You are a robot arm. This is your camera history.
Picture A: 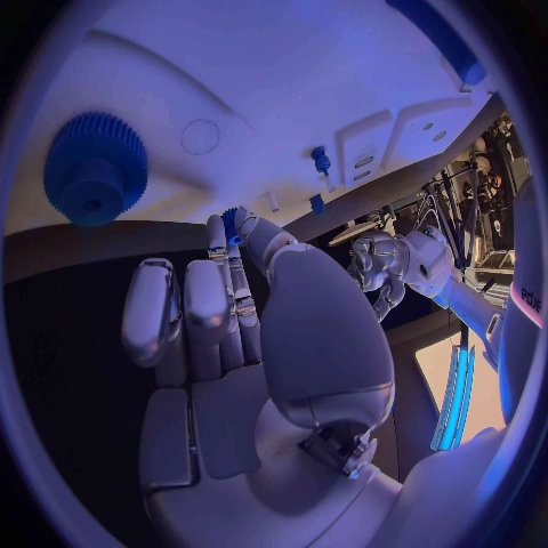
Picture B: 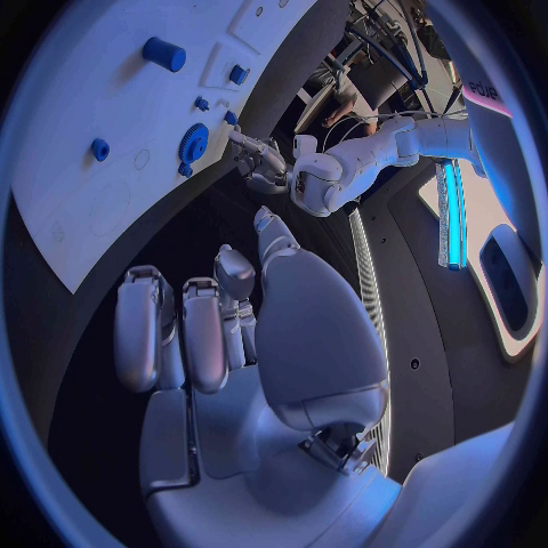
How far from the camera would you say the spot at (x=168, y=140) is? Roughly 15.4 cm
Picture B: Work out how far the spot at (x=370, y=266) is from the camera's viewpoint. Roughly 175.6 cm
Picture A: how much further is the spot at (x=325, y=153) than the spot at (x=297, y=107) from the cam Roughly 5.4 cm
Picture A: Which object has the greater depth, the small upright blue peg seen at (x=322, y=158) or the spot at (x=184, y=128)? The small upright blue peg seen at (x=322, y=158)
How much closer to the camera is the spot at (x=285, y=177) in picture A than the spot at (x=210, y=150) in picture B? 13.2 cm
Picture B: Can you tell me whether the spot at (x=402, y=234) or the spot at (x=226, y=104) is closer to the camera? The spot at (x=226, y=104)
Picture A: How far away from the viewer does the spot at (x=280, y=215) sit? Roughly 25.3 cm
